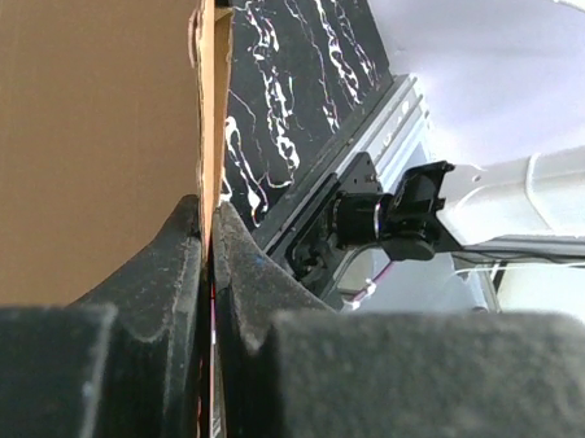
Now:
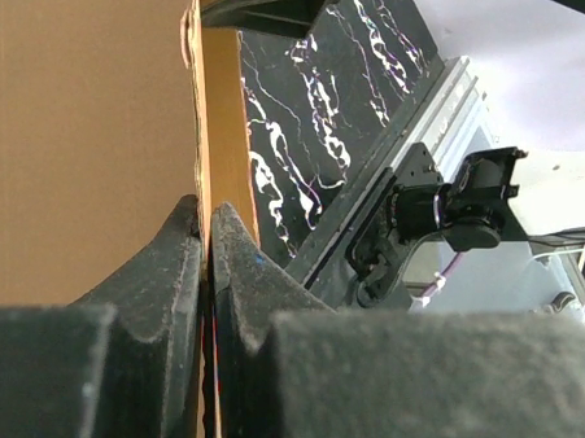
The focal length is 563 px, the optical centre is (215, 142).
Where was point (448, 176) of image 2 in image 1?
[387, 187]
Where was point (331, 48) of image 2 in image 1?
[291, 50]
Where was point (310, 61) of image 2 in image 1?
[271, 60]
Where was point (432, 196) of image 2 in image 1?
[373, 205]
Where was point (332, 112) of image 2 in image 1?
[286, 113]
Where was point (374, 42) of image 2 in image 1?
[332, 49]
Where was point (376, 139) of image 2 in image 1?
[325, 144]
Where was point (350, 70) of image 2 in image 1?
[307, 75]
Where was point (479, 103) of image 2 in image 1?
[421, 120]
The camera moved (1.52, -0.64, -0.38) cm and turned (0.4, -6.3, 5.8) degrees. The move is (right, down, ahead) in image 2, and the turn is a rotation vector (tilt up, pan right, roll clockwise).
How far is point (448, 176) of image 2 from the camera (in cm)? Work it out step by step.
Match in image 1: (387, 187)
Lens distortion: small
Without the rotation = (387, 187) rotated by (-0.4, 6.3, -5.8) degrees = (461, 171)
Shift in x = 461 - 448 = 13 px
Pixels from centre = 461 - 215 = 246 px
Depth = (focal length * move right - pixels from centre * move ahead) / shift = (563 * 1.52 - 246 * (-0.38)) / 13 = (855.76 - (-93.48)) / 13 = 949.24 / 13 = 73.0 cm
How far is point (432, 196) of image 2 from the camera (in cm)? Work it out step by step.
Match in image 1: (373, 205)
Lens distortion: small
Without the rotation = (373, 205) rotated by (-0.4, 6.3, -5.8) degrees = (448, 191)
Shift in x = 448 - 432 = 16 px
Pixels from centre = 448 - 215 = 233 px
Depth = (focal length * move right - pixels from centre * move ahead) / shift = (563 * 1.52 - 233 * (-0.38)) / 16 = (855.76 - (-88.54)) / 16 = 944.3 / 16 = 59.0 cm
